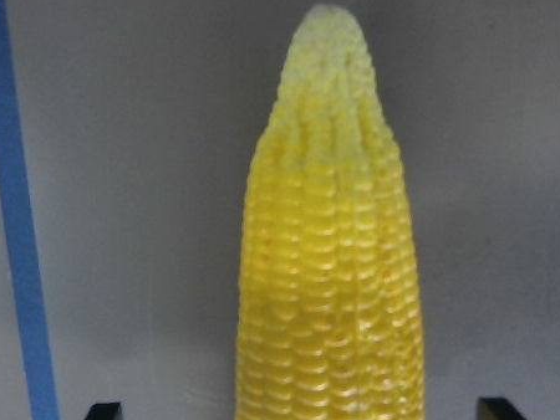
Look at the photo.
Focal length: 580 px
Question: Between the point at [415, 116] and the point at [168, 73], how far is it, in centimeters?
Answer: About 7.0 cm.

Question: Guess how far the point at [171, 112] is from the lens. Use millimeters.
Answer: I'd estimate 165 mm.

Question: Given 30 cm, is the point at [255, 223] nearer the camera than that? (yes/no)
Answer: yes

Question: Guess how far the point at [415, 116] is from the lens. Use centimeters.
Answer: About 16.1 cm from the camera.

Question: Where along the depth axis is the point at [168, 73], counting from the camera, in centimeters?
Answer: 16.3 cm or so.

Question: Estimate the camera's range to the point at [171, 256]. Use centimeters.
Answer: Maybe 17.4 cm.

